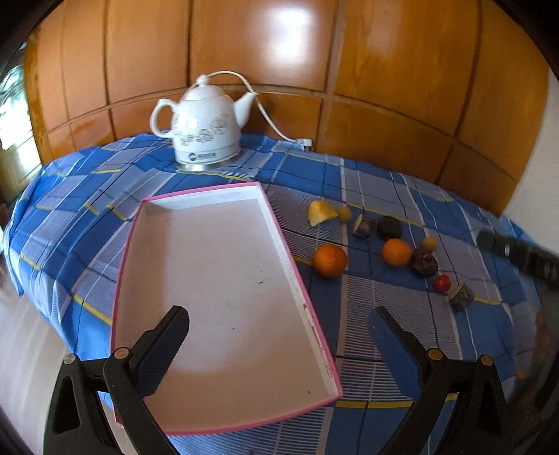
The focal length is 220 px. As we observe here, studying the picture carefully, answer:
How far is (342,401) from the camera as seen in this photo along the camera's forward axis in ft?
0.49

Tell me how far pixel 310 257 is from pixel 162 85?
64.9 centimetres

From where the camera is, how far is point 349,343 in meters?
0.19

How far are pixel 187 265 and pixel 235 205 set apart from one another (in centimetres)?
12.3

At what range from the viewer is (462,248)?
0.32 meters

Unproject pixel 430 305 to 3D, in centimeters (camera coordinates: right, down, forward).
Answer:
(20.4, 8.1, 22.6)

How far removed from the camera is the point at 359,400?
0.15m

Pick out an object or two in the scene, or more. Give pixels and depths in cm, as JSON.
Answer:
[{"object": "pink-rimmed tray", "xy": [300, 291], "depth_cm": 19.8}, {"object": "small yellow fruit", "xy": [344, 214], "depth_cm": 31.5}, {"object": "yellow wedge", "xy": [320, 212], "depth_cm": 29.2}, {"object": "small red fruit", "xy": [442, 282], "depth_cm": 23.3}, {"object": "white kettle", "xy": [204, 135], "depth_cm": 35.1}]

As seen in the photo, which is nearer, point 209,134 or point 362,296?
point 362,296

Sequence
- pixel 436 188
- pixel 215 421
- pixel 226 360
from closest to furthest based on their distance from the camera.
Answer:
pixel 215 421
pixel 226 360
pixel 436 188

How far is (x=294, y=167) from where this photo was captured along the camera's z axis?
0.43m

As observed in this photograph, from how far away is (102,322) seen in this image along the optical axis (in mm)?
167

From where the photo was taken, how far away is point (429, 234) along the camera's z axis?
33.2cm

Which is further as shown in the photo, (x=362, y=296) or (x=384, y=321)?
(x=362, y=296)

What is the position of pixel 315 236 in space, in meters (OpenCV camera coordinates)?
(0.052, -0.010, 0.294)

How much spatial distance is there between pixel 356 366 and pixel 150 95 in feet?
2.66

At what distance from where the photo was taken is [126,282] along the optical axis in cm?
19.3

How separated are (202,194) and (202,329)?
19.9cm
